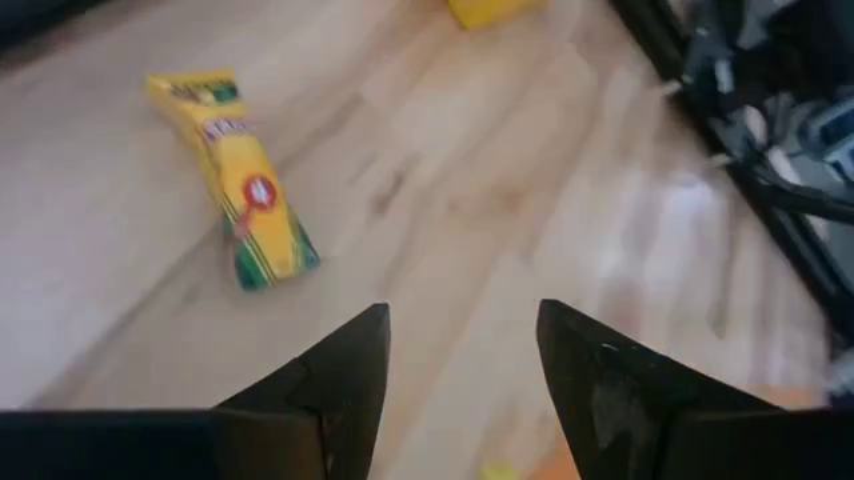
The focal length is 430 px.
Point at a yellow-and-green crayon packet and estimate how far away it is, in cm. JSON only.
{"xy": [196, 98], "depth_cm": 17.3}
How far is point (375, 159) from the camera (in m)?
0.240
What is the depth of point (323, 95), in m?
0.231
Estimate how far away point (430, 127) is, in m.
0.267
